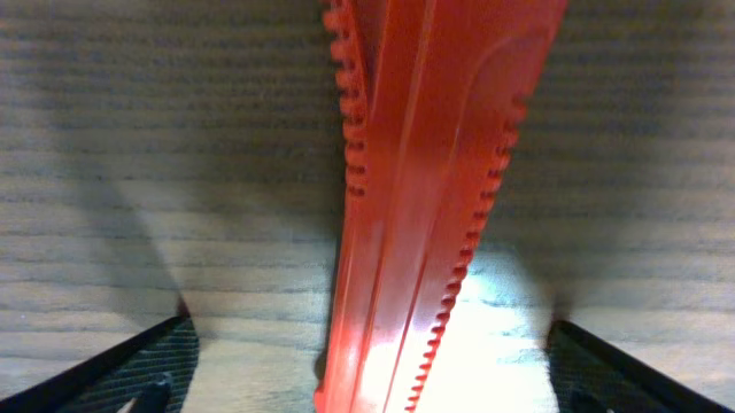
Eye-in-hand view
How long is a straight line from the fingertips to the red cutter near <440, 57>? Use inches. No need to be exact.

3

